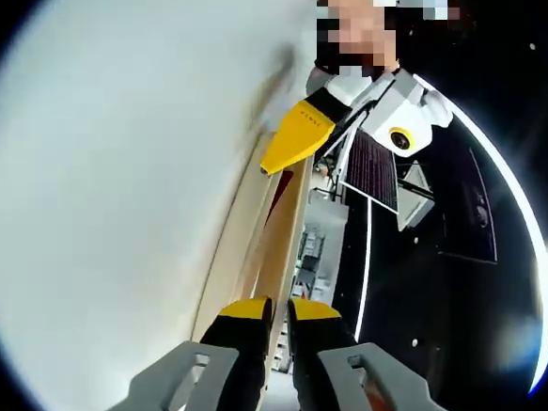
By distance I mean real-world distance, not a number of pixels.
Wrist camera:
(1) Kindly provide the distance between the point at <173, 71> and the point at <382, 270>.
Solution: ~14.0 ft
(2) How far does the camera sit from the point at <443, 264>?
Solution: ~6.4 ft
(3) Camera-wise, the point at <173, 71> or the point at <280, 264>, which is closer?
Solution: The point at <173, 71>
(4) Need depth of the point at <160, 241> from the camera.
Solution: ~0.2 ft
(5) In this picture, how far from the camera is the point at <382, 270>?
Solution: ~11.3 ft
